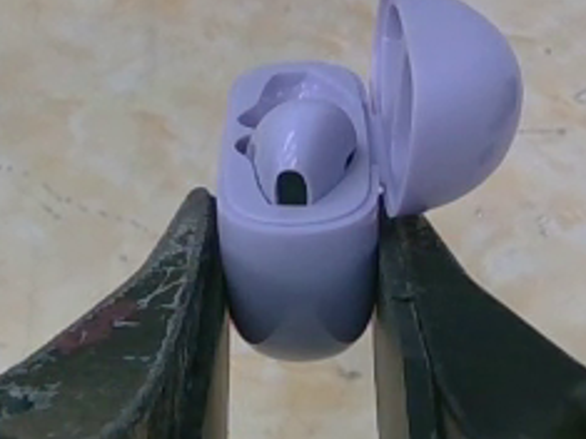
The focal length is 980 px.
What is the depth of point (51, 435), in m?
0.065
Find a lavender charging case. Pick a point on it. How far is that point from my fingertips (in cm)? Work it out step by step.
Where the fingertips would meet: at (321, 215), depth ≈ 14.9 cm
Lavender charging case: at (315, 150), depth ≈ 11.9 cm
Ahead = object depth - fingertip depth = 11.9 - 14.9 = -3.0 cm
Right of the fingertips ≈ 0.0 cm
Down from the fingertips ≈ -1.2 cm
Distance = sqrt(ahead^2 + right^2 + down^2) = sqrt((-3.0)^2 + 0.0^2 + (-1.2)^2) = 3.2 cm
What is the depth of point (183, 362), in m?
0.088
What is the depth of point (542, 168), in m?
0.312
